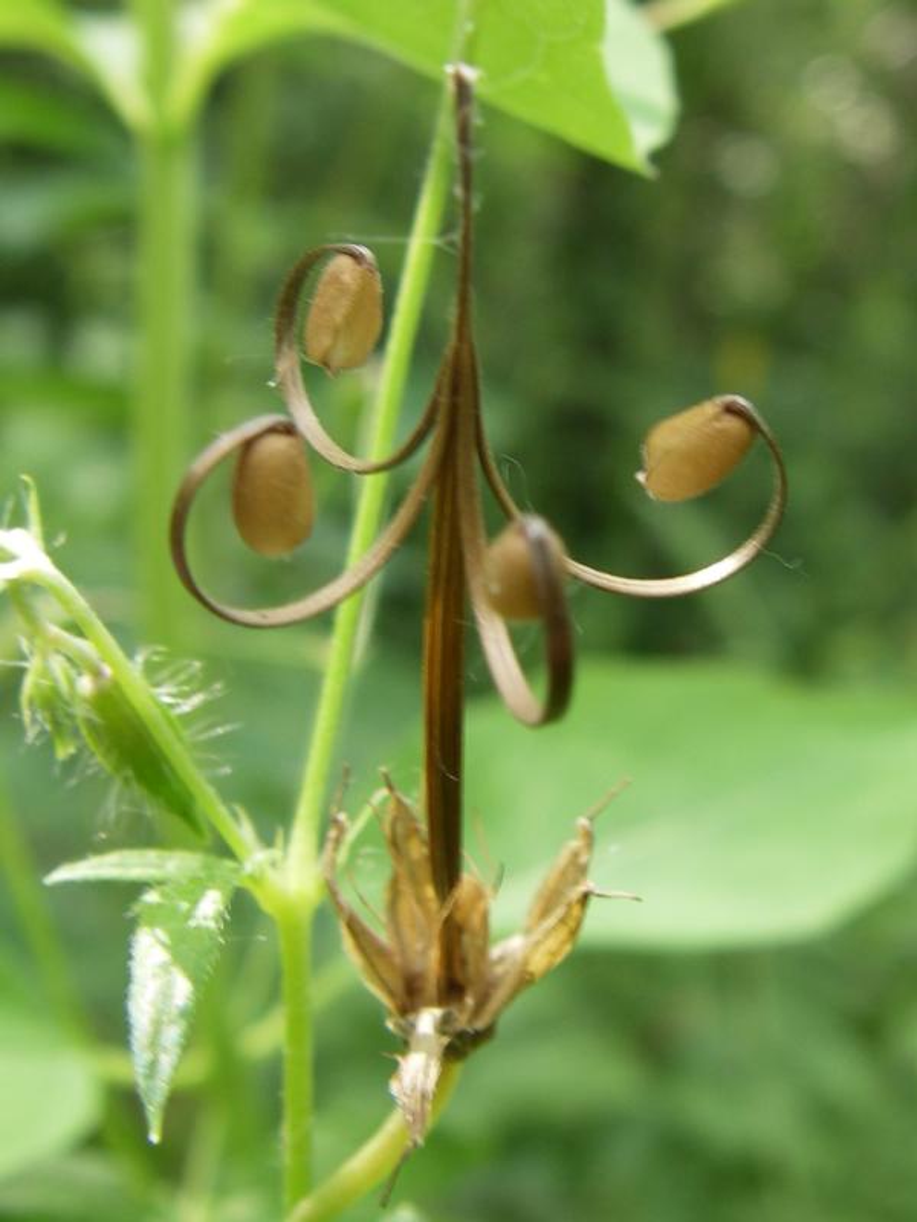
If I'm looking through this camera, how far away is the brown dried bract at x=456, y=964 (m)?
about 0.053 metres
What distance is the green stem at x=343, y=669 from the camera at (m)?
about 0.056 metres
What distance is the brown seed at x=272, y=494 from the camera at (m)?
about 0.053 metres
